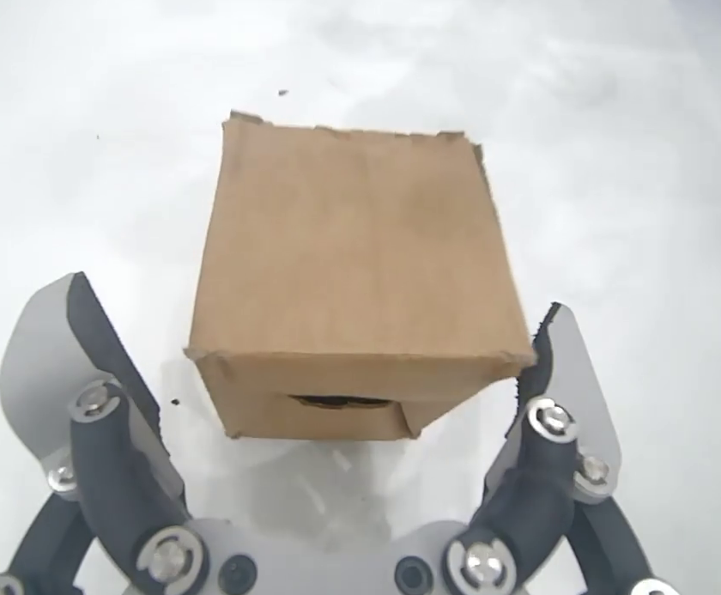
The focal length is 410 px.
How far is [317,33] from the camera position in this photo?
28.5cm

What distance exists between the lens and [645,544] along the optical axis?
0.16 metres

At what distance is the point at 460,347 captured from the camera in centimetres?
9.0

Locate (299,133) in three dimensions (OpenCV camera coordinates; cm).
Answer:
(-1.9, -5.1, 12.4)

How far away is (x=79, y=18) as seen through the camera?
25.5 cm

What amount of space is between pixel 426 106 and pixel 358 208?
0.19m

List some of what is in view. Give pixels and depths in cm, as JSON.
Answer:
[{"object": "carton", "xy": [356, 272], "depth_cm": 9.9}]

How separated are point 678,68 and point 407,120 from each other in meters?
0.27

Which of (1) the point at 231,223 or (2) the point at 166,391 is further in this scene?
(2) the point at 166,391

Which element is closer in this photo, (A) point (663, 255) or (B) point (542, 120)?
(A) point (663, 255)

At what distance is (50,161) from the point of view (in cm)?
19.8

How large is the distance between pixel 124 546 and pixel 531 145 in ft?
0.93

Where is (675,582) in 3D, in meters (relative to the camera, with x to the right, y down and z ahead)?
(0.122, 0.110, 0.158)

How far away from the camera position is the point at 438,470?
16.2 centimetres

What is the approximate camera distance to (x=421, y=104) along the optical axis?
10.44 inches

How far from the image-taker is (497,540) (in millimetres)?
62

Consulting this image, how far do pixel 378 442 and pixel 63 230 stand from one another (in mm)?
173

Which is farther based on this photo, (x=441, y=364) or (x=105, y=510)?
(x=441, y=364)
